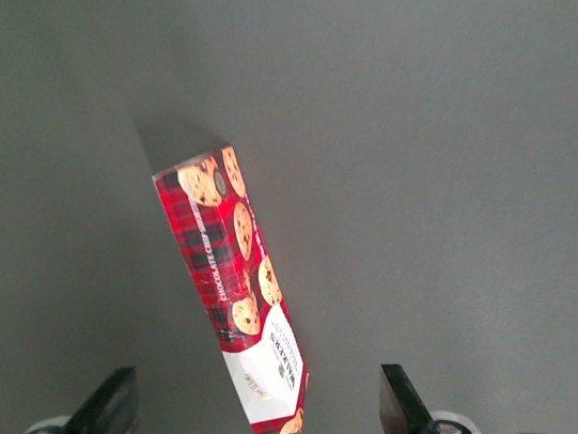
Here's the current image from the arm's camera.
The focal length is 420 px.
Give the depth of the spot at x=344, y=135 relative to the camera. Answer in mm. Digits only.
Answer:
356
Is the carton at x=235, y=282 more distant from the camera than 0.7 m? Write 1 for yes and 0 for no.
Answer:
0
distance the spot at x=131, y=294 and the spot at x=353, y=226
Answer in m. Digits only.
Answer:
0.227
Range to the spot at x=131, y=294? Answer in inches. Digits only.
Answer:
16.0
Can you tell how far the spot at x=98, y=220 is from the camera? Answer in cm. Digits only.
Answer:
38.9
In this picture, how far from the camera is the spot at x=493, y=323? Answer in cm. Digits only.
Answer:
39.0
